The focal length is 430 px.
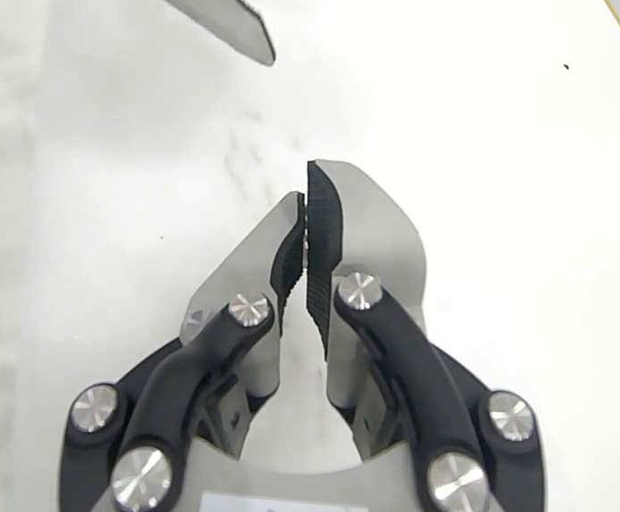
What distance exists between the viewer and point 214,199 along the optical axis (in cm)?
19.0

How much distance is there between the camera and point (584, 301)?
0.245 metres

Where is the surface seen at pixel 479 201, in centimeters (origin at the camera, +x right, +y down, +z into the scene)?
(9.5, -3.1, 23.7)

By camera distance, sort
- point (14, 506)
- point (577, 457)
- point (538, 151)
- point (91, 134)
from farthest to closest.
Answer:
point (538, 151) > point (577, 457) > point (91, 134) > point (14, 506)

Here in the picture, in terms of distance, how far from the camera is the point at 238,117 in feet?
0.665

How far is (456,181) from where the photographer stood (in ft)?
0.771

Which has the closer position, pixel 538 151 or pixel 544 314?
pixel 544 314

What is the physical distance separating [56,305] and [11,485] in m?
0.064

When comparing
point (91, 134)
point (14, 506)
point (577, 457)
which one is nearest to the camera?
point (14, 506)

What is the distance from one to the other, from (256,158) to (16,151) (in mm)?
108

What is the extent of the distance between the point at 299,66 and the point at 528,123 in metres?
0.151

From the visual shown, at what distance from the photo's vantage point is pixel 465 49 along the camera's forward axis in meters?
0.262

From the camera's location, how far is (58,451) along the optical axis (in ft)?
0.508

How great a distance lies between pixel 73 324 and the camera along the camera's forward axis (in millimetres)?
164

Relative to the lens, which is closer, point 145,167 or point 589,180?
point 145,167

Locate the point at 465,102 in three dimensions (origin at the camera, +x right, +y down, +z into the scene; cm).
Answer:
(9.6, -9.3, 25.1)

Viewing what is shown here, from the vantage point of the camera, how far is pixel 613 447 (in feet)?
0.751

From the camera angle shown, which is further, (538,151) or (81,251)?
(538,151)

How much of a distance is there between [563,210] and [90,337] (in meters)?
0.260

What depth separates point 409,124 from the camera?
0.234m

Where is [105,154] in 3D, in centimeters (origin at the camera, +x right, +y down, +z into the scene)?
(-9.1, -4.5, 18.0)

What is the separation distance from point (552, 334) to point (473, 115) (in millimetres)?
129

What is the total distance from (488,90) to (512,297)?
0.423ft
